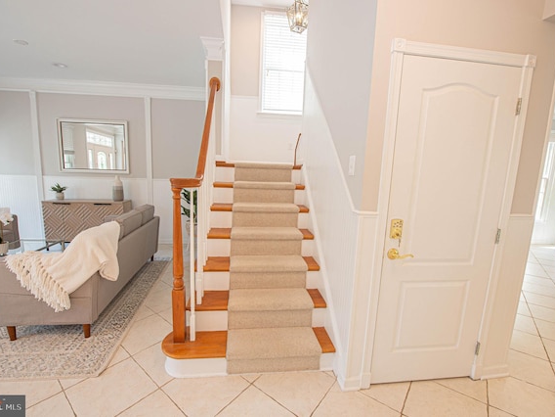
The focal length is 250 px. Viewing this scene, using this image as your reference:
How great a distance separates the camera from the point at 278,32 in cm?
406

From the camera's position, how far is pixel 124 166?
4.54 metres

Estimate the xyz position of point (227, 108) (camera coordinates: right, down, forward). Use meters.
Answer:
(-0.66, -1.30, 3.28)

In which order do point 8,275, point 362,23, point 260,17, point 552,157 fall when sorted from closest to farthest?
point 362,23, point 8,275, point 260,17, point 552,157

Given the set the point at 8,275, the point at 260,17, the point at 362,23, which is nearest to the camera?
the point at 362,23

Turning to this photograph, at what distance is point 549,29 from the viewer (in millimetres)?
1575

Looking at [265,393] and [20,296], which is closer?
[265,393]

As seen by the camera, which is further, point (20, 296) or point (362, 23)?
point (20, 296)

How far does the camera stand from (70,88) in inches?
168

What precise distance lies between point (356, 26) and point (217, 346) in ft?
7.44

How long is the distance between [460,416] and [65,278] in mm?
2764

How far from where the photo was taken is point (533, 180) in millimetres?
1716

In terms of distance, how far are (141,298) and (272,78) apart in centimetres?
369

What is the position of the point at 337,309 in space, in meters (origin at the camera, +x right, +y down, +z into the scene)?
(0.42, 0.71, 1.79)

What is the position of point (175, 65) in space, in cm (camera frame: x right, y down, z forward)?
(-143, -200, 350)

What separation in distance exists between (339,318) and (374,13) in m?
1.85

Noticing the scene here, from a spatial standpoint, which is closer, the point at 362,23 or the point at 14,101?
the point at 362,23

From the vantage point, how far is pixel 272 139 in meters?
4.25

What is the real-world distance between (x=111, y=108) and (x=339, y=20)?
13.9ft

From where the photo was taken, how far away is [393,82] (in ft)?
4.68

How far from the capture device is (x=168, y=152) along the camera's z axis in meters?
4.61

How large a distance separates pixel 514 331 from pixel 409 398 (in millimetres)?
1594

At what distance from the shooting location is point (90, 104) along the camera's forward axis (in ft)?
14.3
